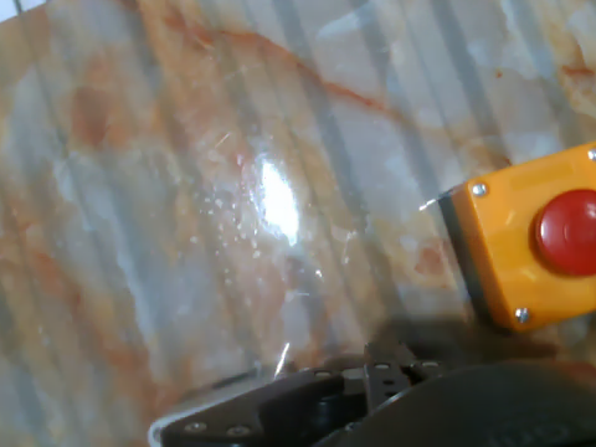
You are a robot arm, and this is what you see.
How do the spot at (x=171, y=47) and the orange box @ (x=544, y=236) compare, which is closer to the camera? Tell me briefly.
Answer:
Looks like the orange box @ (x=544, y=236).
What's the depth of the spot at (x=586, y=77) in this frame? Tell me briefly.
Answer:
About 34.2 cm.
Depth to the spot at (x=541, y=226), please. Tell me briefly.
Answer:
Estimated at 25.5 cm.
Is the spot at (x=240, y=174) nearer than 60 cm to the camera or not?
Answer:
Yes
Camera distance of the spot at (x=51, y=32)? Tell me briefly.
Answer:
Looks like 35.6 cm.
Between the spot at (x=51, y=32) and the orange box @ (x=544, y=236), what's the distance? Tell me briefly.
Answer:
They're about 31.2 cm apart.
